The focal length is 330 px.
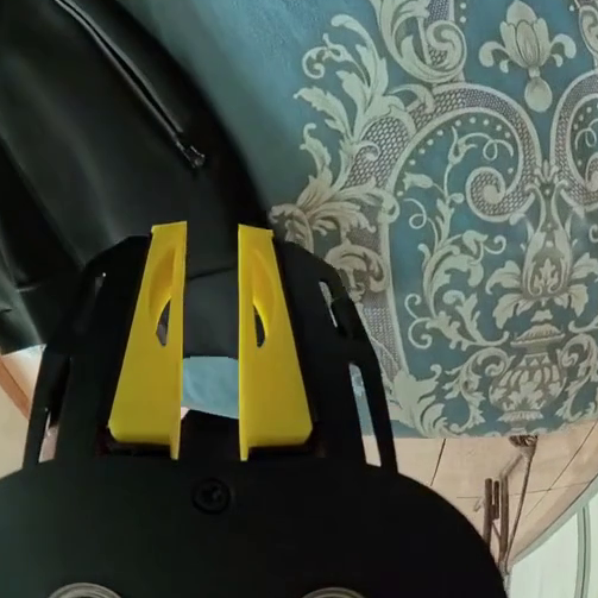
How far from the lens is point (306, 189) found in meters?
0.21

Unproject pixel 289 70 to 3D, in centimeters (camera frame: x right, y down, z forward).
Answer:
(0.1, -13.1, 16.5)

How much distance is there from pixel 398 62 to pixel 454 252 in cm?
11.8

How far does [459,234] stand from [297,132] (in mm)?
118

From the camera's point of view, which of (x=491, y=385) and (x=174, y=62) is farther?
(x=491, y=385)

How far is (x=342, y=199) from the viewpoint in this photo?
8.04 inches

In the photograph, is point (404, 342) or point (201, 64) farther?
point (404, 342)

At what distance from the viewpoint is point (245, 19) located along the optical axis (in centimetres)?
15.0

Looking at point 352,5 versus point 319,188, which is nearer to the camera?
point 352,5

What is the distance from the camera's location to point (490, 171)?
17.4 cm

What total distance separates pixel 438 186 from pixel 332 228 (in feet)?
0.24

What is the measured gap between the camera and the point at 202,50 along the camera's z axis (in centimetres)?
16.5

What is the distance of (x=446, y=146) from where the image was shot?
6.80 inches

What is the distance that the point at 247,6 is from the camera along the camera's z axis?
14.5 cm

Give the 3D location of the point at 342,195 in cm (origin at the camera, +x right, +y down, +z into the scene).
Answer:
(2.9, -6.3, 20.3)

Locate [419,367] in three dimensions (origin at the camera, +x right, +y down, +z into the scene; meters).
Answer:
(0.096, 0.055, 0.262)

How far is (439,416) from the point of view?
0.935 feet

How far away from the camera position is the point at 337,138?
0.603 feet

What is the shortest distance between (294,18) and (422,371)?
0.26 m

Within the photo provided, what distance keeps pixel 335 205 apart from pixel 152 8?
0.604 feet

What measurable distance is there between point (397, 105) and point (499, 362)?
0.650 feet
